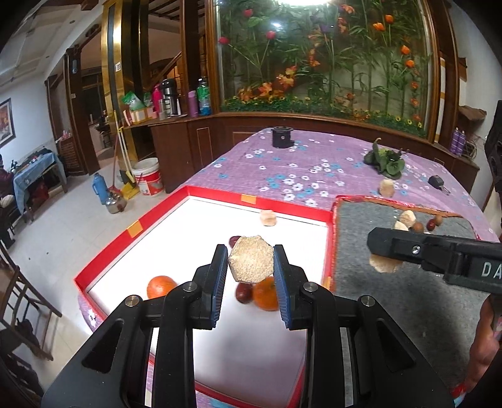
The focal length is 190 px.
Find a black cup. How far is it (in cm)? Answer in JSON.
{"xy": [282, 136], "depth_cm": 56.8}
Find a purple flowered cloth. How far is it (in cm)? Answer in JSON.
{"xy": [298, 163], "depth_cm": 48.3}
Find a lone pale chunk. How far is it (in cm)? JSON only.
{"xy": [387, 187], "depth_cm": 33.1}
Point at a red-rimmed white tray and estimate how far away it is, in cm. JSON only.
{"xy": [220, 201], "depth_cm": 33.5}
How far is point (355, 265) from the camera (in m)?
0.208
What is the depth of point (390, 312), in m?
0.145
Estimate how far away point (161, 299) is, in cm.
7.3
